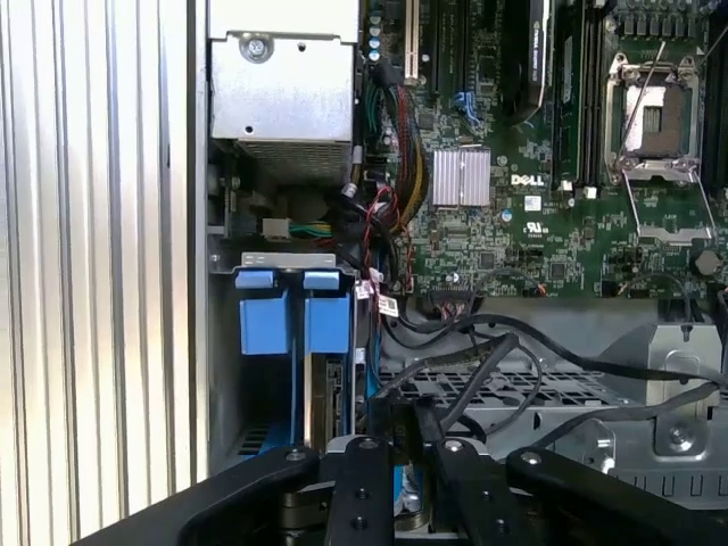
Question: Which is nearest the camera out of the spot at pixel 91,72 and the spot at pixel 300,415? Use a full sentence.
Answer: For the spot at pixel 91,72 versus the spot at pixel 300,415, closer to the camera is the spot at pixel 300,415.

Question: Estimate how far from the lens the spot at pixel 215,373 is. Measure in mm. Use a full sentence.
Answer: Relative to the camera, the spot at pixel 215,373 sits at a depth of 221 millimetres.

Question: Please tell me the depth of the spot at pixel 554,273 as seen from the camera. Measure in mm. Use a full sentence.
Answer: The spot at pixel 554,273 lies at roughly 366 millimetres from the camera.

